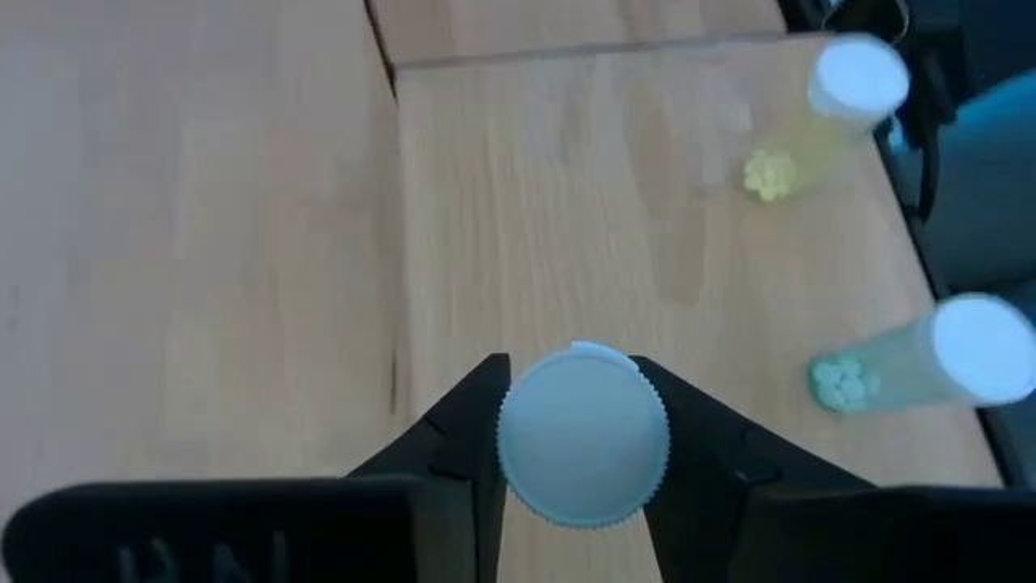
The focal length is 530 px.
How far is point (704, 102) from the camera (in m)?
0.222
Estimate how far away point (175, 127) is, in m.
0.263
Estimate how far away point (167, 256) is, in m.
0.242
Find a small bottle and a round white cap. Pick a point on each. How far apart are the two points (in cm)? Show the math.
Small bottle: pixel (858, 89), depth ≈ 14.9 cm
Round white cap: pixel (585, 426), depth ≈ 7.9 cm
Gap in the image plane ≈ 11.7 cm
Depth gap = 14.9 - 7.9 = 7.0 cm
Straight-line distance = √(gap in the image plane² + depth gap²) = √(11.7² + 7.0²) = 13.6 cm
